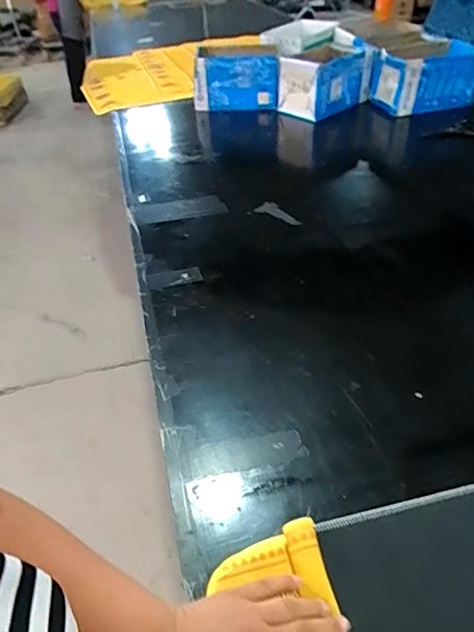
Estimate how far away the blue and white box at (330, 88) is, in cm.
142.2
